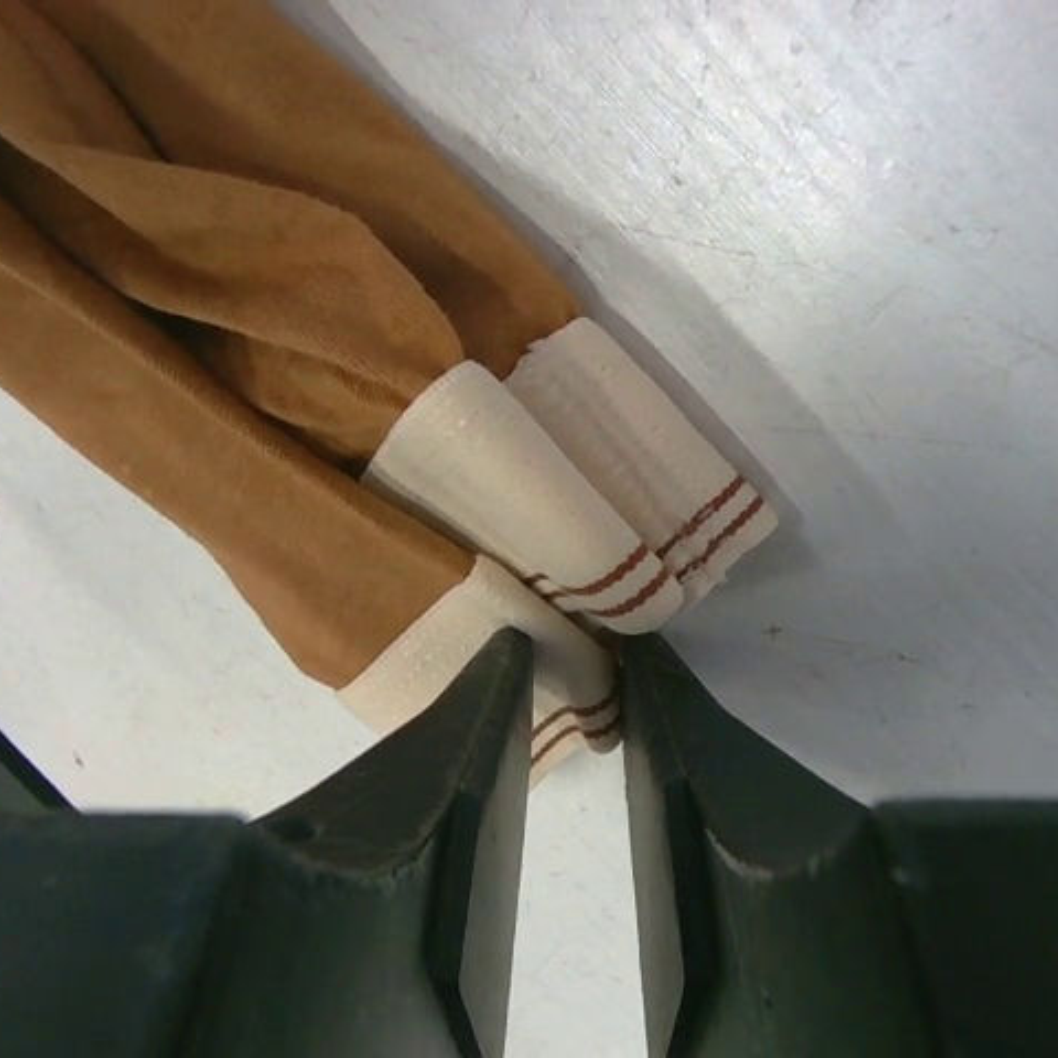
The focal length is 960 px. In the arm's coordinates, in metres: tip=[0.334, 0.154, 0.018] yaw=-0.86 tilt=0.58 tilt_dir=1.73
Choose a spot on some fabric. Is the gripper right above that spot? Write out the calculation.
Fabric: at (144, 199)
Going straight down, the gripper lands at: (575, 645)
Error right in the picture ≈ -0.059 m
Error up in the picture ≈ 0.064 m
Picture right, in the arm's axes = (cos(yaw), sin(yaw)) = (cos(-0.86), sin(-0.86)) = (0.652, -0.758)
Picture up, in the arm's axes = (-sin(yaw), cos(yaw)) = (0.758, 0.652)
Move = error right × picture right + error up × picture up = -0.059 × (0.652, -0.758) + 0.064 × (0.758, 0.652) = (0.010, 0.086) m
Goal = tip + move = (0.334, 0.154) + (0.010, 0.086) = (0.344, 0.240) m
Distance to move = √(0.010² + 0.086²) = 0.087 m
Lined up (within 0.02 m)? 0.087 ≥ 0.02, so no
